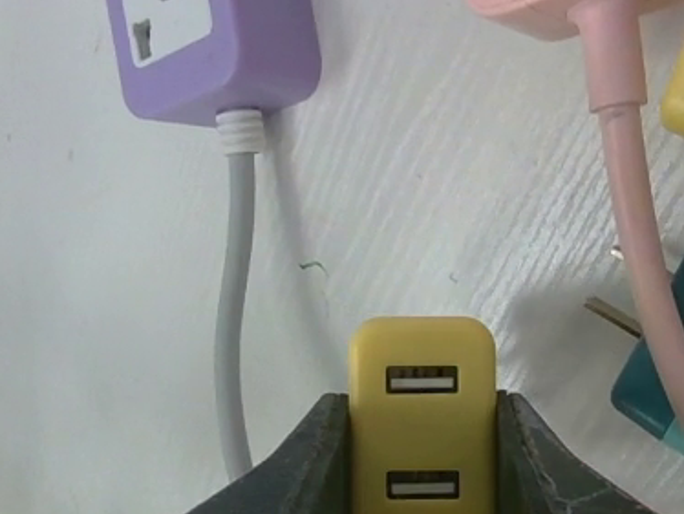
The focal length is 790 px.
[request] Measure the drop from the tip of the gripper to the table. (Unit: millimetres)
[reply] 53 mm.
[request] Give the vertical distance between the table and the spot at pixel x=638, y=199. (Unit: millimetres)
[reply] 35 mm.
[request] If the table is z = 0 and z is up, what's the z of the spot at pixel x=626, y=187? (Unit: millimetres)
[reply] 36 mm.
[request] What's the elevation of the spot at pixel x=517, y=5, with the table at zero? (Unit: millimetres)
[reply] 46 mm.
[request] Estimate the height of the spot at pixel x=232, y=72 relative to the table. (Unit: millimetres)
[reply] 29 mm.
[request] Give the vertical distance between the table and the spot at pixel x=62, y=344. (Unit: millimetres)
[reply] 0 mm.
